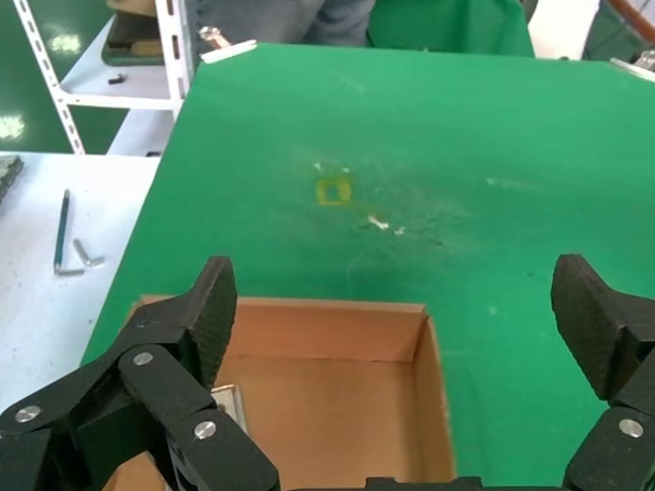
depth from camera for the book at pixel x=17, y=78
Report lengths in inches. No book visible
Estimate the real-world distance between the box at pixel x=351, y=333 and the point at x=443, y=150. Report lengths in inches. 10.4 in
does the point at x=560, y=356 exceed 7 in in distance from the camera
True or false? True
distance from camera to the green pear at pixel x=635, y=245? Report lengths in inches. Not found
